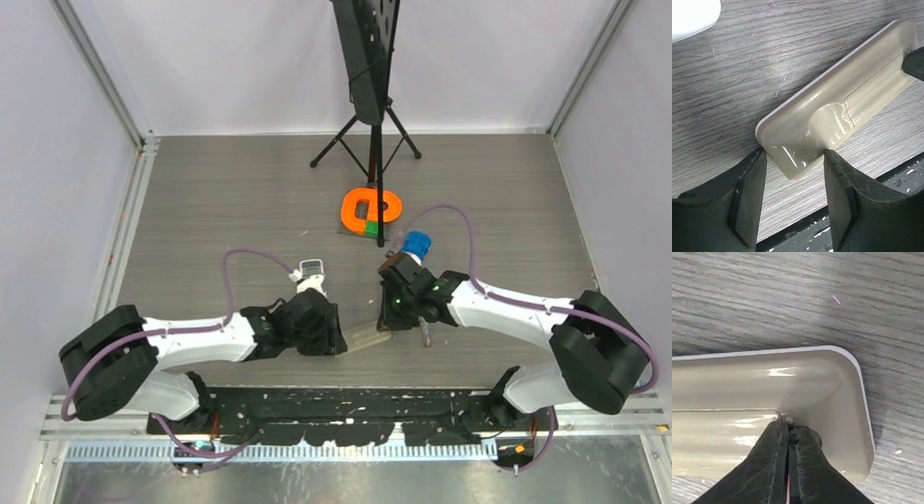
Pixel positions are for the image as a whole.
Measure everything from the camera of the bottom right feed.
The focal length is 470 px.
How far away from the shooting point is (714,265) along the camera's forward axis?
6.14 inches

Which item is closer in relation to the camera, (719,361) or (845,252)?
(845,252)

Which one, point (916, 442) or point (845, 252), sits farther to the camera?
point (916, 442)

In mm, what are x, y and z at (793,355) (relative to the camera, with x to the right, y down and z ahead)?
(-2, -7, 150)

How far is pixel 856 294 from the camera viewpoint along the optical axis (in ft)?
0.472

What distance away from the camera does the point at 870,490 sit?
0.590 ft

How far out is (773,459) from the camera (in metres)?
0.110

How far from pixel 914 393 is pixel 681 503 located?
0.133 meters

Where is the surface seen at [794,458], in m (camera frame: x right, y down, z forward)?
(-0.001, 0.019, 0.112)

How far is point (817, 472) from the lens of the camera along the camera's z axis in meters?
0.102

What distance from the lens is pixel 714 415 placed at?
16.2 centimetres

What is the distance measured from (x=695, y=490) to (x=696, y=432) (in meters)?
0.062

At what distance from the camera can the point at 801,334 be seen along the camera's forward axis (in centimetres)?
15.7

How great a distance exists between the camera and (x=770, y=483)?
95 mm

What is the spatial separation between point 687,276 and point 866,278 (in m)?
0.063

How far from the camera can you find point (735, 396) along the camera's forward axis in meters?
0.157

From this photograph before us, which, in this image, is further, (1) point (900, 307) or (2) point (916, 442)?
(2) point (916, 442)

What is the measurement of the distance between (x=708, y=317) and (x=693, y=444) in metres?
0.046

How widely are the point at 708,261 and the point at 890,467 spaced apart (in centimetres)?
9.7

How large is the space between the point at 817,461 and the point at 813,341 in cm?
5.8

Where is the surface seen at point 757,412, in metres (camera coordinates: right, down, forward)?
(-0.014, 0.011, 0.156)
